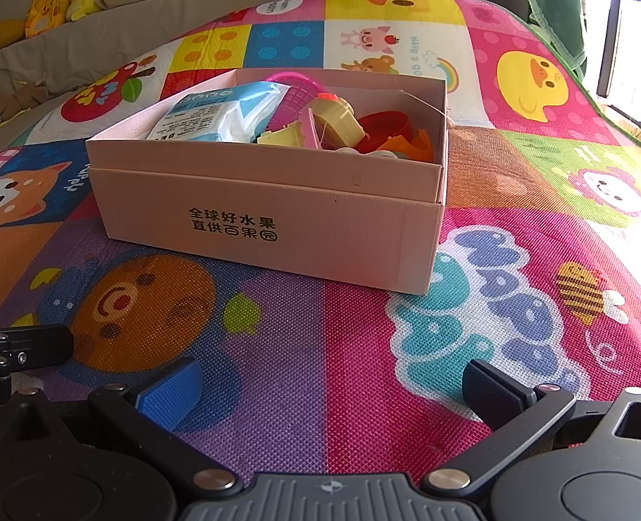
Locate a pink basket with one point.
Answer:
(291, 91)

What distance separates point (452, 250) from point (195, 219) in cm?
14.5

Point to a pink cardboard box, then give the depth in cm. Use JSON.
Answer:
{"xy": [272, 221], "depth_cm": 18.9}

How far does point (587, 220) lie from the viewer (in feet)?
0.86

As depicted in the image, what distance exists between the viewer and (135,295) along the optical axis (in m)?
0.20

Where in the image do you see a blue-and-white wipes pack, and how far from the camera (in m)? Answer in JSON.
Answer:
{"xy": [219, 111], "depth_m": 0.227}

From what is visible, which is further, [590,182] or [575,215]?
[590,182]

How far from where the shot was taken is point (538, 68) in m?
0.46

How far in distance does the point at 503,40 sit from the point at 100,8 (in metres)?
1.34

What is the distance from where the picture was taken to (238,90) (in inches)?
9.99

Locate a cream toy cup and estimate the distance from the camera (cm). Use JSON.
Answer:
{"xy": [337, 119], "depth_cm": 26.7}

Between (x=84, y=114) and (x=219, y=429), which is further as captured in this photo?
(x=84, y=114)

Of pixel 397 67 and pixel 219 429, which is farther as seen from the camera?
pixel 397 67

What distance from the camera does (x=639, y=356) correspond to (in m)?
0.15

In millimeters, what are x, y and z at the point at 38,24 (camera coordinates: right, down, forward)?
(-1204, -1003, 1144)

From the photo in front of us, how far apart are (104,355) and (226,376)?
6.3cm

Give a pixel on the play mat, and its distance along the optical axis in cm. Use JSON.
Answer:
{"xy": [512, 280], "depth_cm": 20.0}

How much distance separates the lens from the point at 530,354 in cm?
16.0

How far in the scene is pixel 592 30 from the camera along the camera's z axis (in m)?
2.29

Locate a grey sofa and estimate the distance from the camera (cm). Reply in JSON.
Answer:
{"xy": [58, 50], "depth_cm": 111.2}

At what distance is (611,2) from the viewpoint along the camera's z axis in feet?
6.40

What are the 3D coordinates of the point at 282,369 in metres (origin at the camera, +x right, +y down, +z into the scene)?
(-0.016, 0.045, 0.161)

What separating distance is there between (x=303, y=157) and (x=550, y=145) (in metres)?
0.36
